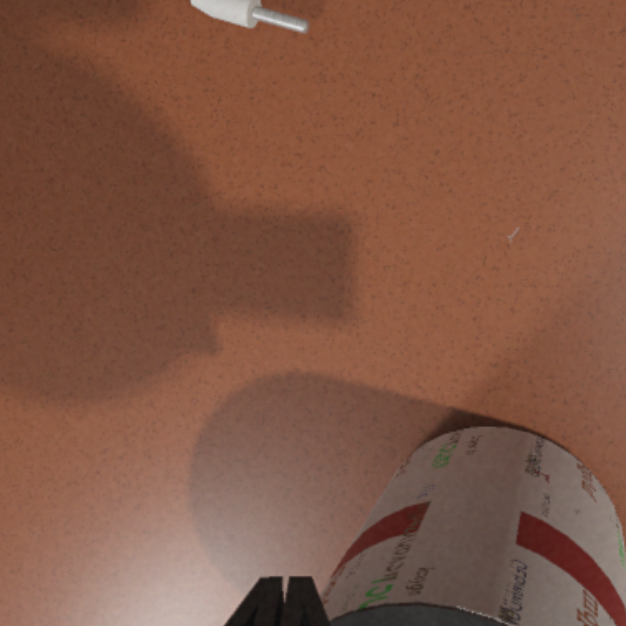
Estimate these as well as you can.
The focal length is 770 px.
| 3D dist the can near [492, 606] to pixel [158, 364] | 16.1 cm |
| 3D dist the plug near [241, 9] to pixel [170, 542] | 18.1 cm |
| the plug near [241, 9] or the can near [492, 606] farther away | the plug |
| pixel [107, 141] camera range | 25.9 cm |
